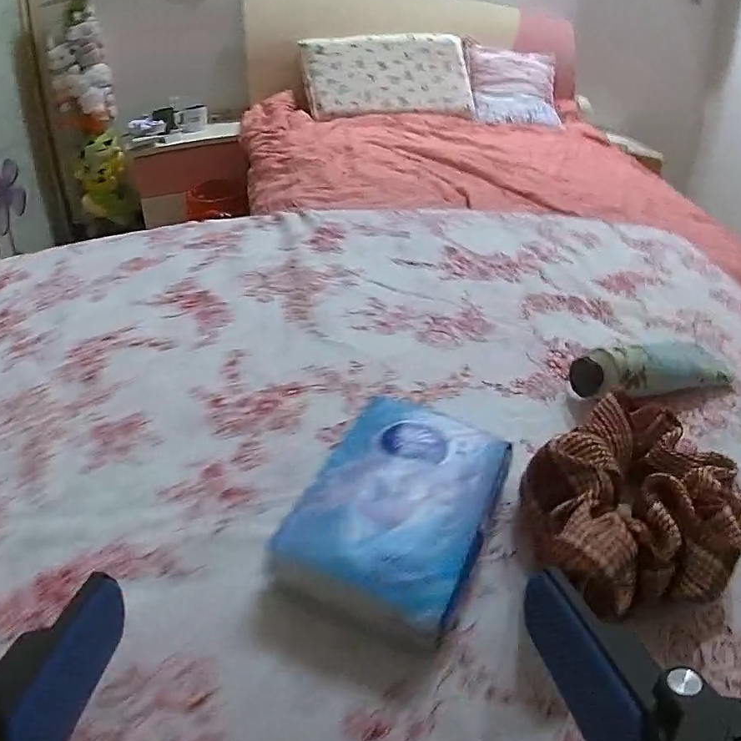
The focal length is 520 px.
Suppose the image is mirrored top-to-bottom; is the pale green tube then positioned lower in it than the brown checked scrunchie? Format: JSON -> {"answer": "yes"}
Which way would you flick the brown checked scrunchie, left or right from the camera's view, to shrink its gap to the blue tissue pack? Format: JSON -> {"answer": "left"}
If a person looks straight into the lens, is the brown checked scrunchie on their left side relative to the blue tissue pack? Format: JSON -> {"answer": "yes"}
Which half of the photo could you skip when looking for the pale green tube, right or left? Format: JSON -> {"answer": "left"}
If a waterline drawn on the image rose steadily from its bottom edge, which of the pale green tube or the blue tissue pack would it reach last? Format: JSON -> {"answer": "the pale green tube"}
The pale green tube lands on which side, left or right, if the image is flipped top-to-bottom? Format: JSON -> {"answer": "right"}
